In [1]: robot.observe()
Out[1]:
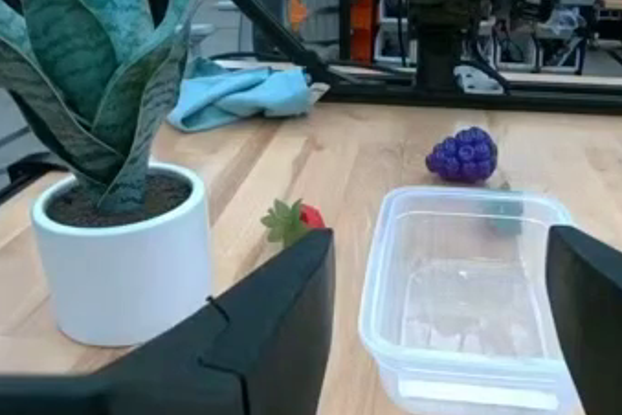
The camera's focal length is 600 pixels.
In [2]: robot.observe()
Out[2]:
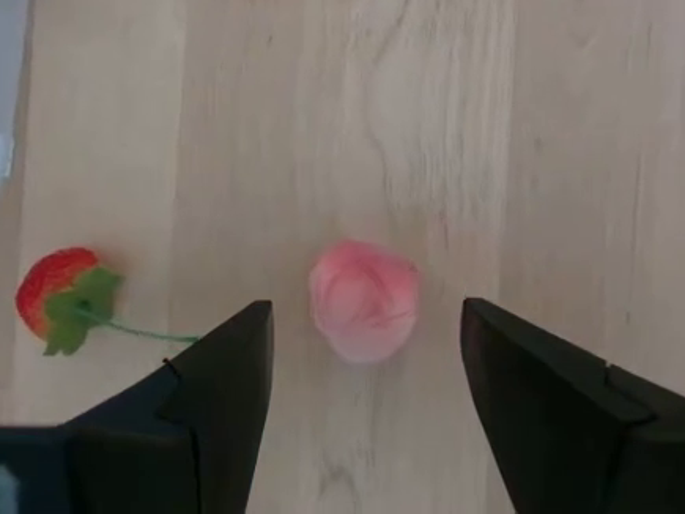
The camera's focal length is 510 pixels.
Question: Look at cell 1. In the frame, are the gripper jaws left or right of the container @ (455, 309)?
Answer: left

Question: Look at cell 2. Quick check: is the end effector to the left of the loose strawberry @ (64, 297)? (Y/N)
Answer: N

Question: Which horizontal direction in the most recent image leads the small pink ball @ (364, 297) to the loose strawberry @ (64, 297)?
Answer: left

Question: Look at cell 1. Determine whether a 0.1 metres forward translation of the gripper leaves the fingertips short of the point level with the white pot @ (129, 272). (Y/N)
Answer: Y

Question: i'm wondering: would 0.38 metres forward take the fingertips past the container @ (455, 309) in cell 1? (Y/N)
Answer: Y

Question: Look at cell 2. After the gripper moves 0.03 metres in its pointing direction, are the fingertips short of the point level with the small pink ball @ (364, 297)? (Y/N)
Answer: N

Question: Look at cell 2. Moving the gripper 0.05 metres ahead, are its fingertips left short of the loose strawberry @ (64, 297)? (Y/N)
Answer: N

